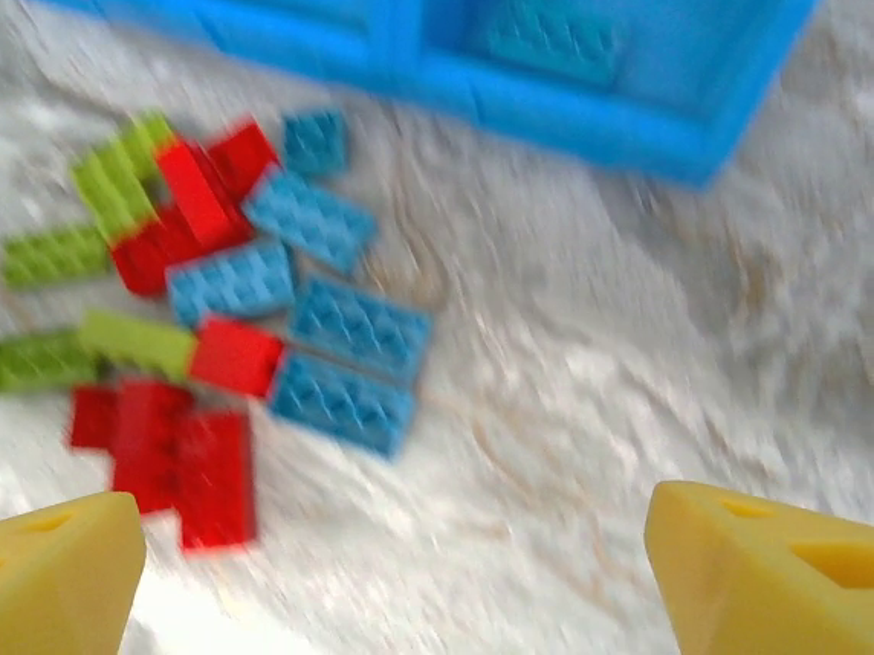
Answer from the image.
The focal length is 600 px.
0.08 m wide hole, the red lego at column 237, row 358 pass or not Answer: yes
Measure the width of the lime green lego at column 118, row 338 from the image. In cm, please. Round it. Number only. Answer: 2
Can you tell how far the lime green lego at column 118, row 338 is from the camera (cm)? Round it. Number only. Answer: 29
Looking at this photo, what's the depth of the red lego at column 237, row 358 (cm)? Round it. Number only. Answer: 28
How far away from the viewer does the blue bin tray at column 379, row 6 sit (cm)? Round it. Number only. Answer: 26
